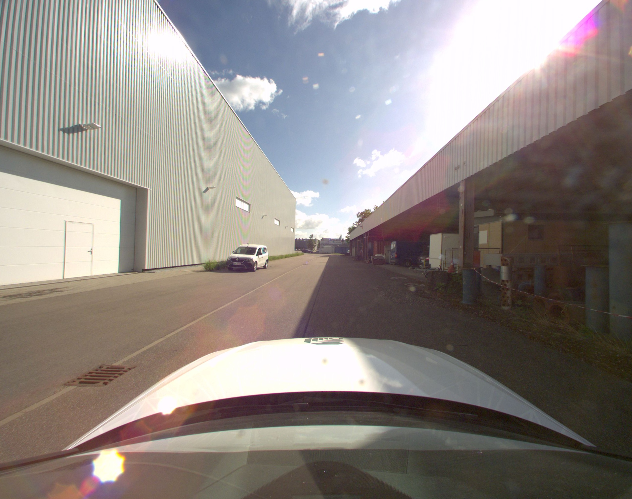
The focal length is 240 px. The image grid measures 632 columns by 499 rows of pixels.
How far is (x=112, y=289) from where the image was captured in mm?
8024

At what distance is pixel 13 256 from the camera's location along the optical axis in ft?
25.6

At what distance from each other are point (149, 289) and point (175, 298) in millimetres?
1824

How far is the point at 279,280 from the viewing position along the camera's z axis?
1209cm

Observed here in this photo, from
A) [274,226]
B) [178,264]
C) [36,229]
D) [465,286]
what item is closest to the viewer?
[465,286]

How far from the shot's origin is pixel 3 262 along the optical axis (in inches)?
298

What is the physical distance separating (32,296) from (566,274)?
14.2 metres

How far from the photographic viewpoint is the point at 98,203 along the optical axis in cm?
1059

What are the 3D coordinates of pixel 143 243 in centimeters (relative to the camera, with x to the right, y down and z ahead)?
(-937, -22, 1250)

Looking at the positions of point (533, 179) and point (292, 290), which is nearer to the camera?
point (292, 290)

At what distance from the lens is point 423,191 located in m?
11.6

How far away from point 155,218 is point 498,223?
54.5 feet

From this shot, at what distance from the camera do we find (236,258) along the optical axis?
14.8 metres

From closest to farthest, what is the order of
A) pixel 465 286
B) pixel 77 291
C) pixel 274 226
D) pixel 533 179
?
pixel 465 286 < pixel 77 291 < pixel 533 179 < pixel 274 226

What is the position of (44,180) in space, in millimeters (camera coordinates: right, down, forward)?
(-10063, -2450, 8624)

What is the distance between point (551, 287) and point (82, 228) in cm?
1655

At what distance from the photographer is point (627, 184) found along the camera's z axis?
11.2 metres

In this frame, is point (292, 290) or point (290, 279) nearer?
point (292, 290)

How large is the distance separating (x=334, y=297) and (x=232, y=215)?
18.6 meters

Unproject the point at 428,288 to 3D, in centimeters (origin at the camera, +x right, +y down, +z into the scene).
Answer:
(371, 135, 810)

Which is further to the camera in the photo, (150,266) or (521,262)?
(150,266)

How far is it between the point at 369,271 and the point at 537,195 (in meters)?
10.9

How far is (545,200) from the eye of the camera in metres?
14.7
